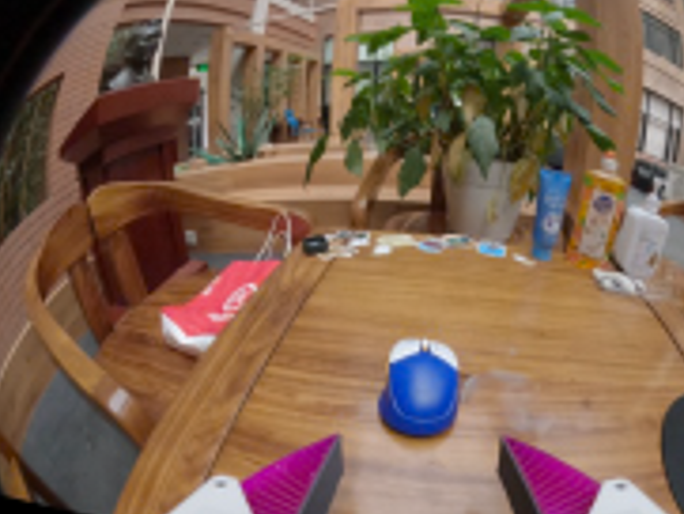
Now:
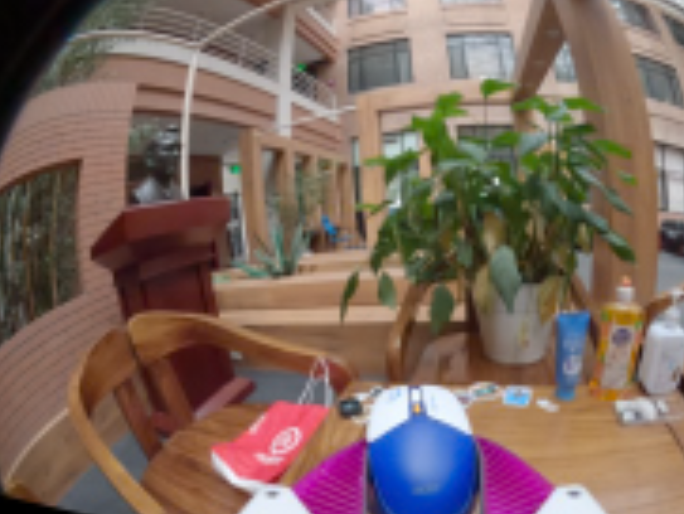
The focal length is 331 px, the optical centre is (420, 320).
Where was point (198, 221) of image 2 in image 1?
[165, 101]
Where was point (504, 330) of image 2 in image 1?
[473, 203]
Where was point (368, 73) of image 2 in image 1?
out of view
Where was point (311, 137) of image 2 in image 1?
[285, 35]
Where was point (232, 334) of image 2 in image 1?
[191, 196]
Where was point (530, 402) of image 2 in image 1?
[506, 255]
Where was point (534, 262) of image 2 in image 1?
[510, 143]
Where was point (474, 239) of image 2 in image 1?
[452, 111]
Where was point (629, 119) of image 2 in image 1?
[623, 49]
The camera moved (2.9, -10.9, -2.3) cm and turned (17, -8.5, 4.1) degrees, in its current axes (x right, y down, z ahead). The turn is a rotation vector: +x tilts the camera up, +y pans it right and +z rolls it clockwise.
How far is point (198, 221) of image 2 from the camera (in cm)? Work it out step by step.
Match in image 1: (165, 101)
Lens distortion: too large to triangulate
Depth by eye: about 119.6 cm
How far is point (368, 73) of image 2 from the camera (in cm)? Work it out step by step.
Match in image 1: out of view, so can't triangulate
Depth by eye: about 644.0 cm
